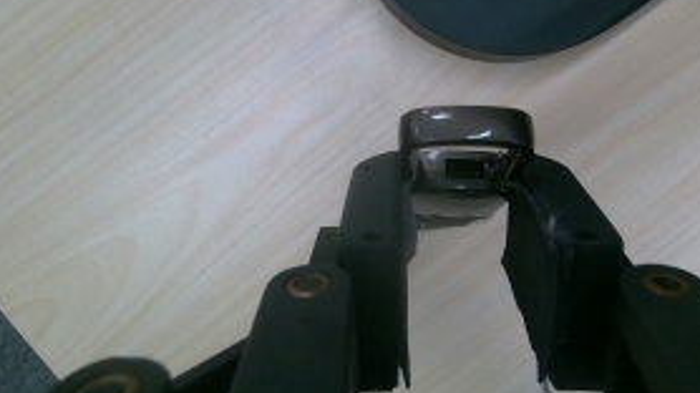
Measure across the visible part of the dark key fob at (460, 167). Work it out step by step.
True size ≈ 2.2 cm
Edges: (404, 167), (519, 167)
Size in the image = 519 - 404 = 115 px
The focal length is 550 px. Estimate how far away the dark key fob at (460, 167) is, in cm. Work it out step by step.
Distance = focal length × true size / size in the image = 550 × 2.2 / 115 = 10.5 cm
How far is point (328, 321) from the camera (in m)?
0.07
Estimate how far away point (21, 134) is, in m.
0.26
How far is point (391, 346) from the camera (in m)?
0.08
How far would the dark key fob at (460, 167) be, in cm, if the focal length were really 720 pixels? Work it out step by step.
Distance = focal length × true size / size in the image = 720 × 2.2 / 115 = 13.8 cm
